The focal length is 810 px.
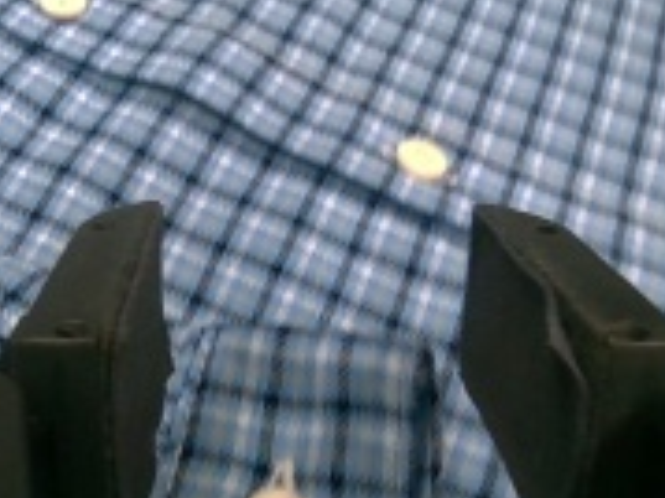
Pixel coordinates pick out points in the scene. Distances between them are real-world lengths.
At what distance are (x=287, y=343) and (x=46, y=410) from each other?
64mm

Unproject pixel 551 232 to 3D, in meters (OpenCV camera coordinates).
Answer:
(0.025, -0.002, 0.096)

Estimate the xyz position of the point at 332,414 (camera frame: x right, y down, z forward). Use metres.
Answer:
(0.000, 0.026, 0.127)

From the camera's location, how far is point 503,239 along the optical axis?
9.4cm

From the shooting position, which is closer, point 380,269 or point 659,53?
point 380,269

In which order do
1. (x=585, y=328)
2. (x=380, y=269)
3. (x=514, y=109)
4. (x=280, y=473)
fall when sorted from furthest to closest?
(x=514, y=109)
(x=380, y=269)
(x=280, y=473)
(x=585, y=328)

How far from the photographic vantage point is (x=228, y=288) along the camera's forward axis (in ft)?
0.451

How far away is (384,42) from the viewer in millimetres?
176

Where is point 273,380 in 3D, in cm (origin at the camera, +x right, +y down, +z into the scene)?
(-1.0, 2.1, 12.9)

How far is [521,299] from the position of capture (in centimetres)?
8.8

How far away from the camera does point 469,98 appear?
0.171 meters

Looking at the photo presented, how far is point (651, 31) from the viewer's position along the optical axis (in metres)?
0.193

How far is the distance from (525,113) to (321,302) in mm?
66

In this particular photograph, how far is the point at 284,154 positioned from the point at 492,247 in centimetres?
6.5

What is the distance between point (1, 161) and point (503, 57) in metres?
0.108

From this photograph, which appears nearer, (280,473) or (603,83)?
(280,473)

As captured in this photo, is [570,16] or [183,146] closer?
[183,146]

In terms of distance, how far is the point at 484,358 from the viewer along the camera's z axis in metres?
0.098

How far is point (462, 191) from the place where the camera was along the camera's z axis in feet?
0.504

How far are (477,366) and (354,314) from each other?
3.9 cm

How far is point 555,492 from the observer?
3.19 inches

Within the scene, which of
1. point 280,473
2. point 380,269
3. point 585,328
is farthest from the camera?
point 380,269

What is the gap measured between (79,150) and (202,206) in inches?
1.01
